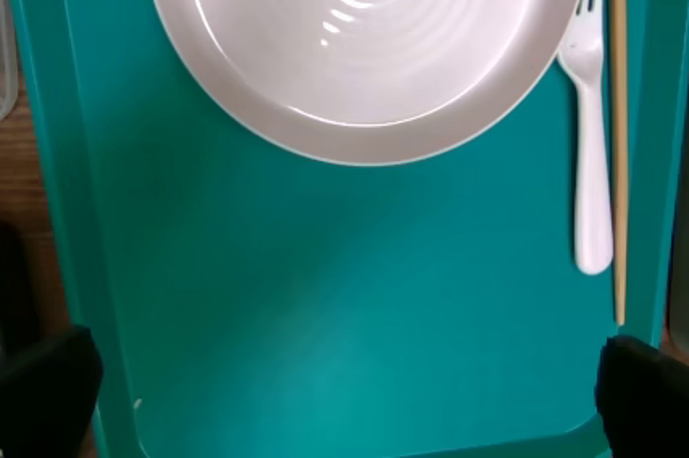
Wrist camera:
> Is the gripper's left side, from the camera's view, the side facing the white fork seen at (580, 55)?
No
> To tow the white fork seen at (580, 55) closer to the centre of the photo, which side of it should the rope be tied to, left or right?
Left
